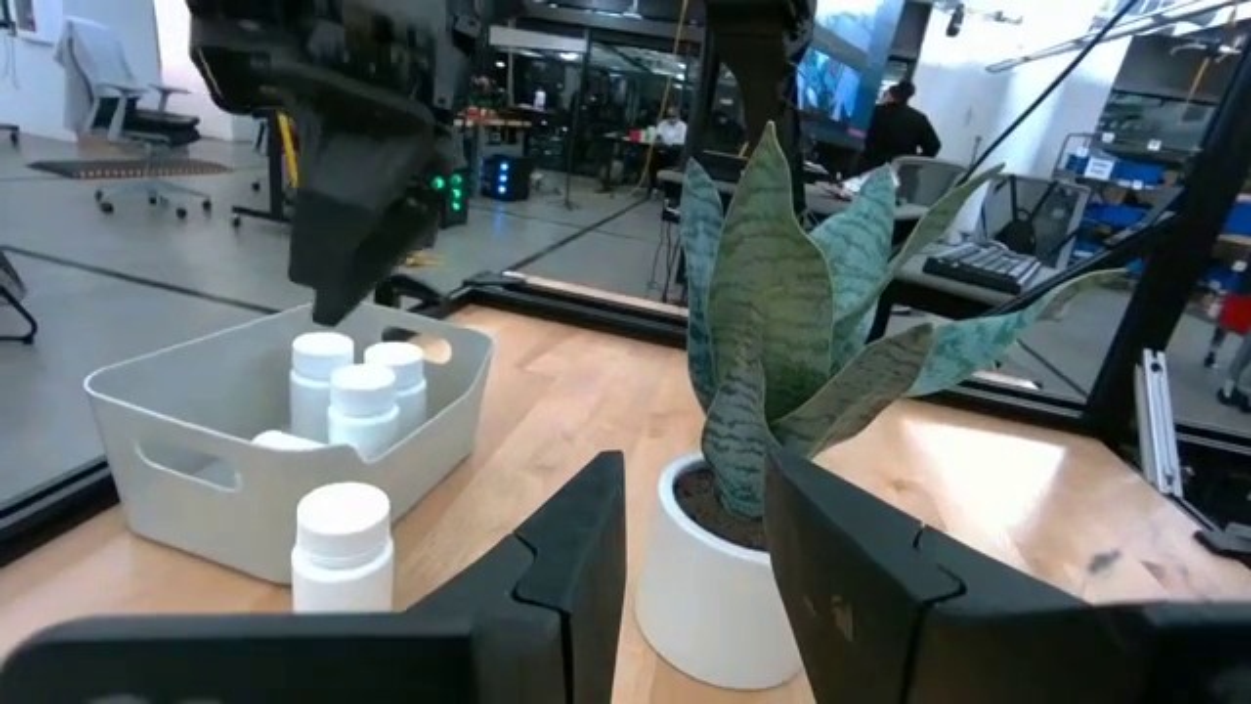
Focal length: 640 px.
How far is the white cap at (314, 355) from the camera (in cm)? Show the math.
Physical span ≈ 3.5 cm
Edge pixels: (292, 355), (352, 355)
Apparent span = 352 - 292 = 60 px
Depth = focal length * physical span / apparent span = 640 * 3.5 / 60 = 37.3 cm
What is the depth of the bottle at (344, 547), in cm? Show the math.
Physical span ≈ 3.7 cm
Edge pixels: (294, 547), (393, 547)
Apparent span = 393 - 294 = 99 px
Depth = focal length * physical span / apparent span = 640 * 3.7 / 99 = 23.9 cm
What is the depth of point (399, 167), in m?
0.243
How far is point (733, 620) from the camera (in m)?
0.274
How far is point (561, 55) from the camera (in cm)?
507.0
